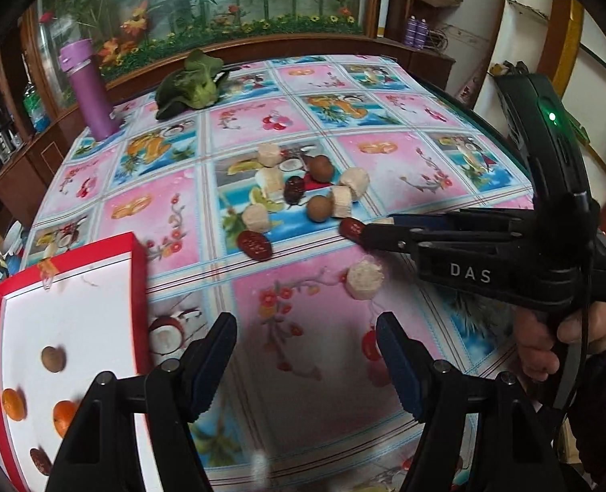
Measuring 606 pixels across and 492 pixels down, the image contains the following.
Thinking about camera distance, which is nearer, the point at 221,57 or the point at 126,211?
the point at 126,211

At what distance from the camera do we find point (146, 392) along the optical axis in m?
0.055

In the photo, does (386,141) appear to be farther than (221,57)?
No

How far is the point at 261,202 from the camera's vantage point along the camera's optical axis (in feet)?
0.712

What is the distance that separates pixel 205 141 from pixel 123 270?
0.621 feet

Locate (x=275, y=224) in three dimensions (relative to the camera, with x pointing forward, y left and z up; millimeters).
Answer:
(202, 23, 18)

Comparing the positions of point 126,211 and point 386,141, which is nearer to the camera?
point 126,211

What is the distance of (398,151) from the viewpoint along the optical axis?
26.9 cm

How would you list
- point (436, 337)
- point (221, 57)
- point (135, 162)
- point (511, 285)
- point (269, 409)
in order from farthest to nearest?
point (221, 57) > point (135, 162) > point (436, 337) > point (269, 409) > point (511, 285)

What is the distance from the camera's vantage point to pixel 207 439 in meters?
0.109

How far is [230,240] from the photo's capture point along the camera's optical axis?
19.3 centimetres

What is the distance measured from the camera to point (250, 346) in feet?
0.482

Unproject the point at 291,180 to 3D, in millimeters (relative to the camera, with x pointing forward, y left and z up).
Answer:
(210, 10, 57)

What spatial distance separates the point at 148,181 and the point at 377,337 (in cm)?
27.5

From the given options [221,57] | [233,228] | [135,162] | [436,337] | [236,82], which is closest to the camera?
[436,337]

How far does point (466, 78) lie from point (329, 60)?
1300mm

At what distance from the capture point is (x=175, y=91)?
0.288m

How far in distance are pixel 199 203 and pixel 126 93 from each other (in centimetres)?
116.9

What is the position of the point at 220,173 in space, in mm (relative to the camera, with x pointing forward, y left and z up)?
(239, 85, 76)

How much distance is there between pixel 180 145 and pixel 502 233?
0.343 m

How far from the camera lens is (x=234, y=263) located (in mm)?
181

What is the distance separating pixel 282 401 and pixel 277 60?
0.612m

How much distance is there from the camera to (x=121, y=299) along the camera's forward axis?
156mm
